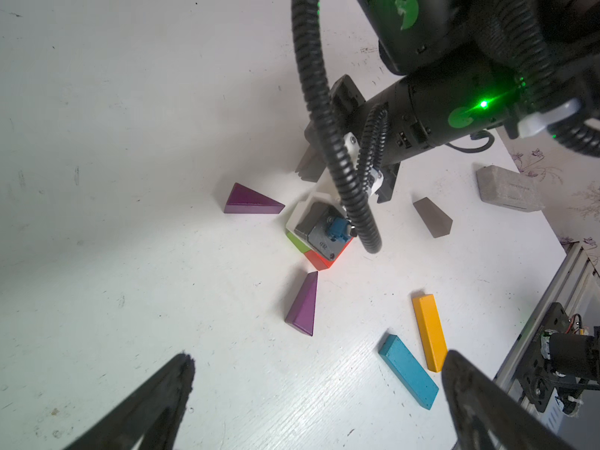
Q1. Tell me the distance between the camera and point 94,193. In centimetres, please. Leave out the unit.
A1. 25.5

Q2. I'm wondering how far point 265,238 is from point 591,94. In centimetres, please. Leave out the unit.
A2. 27.2

Q3. Point 222,419 is it farther from camera than point 555,71?
A3. Yes

Q4. Tell me the distance from the viewpoint to point 265,238. In centimetres, please. Leave out the unit.
A4. 30.1

Q5. Depth estimate for point 103,134, please. In centimetres, please. Leave out the unit.
A5. 27.0

Q6. How far is point 222,419 to point 94,193? In centimetres, please. Leave out the unit.
A6. 23.3

Q7. What's the camera-distance offset of point 355,289 beyond point 591,94? In centimetres, please. Leave out the unit.
A7. 21.8

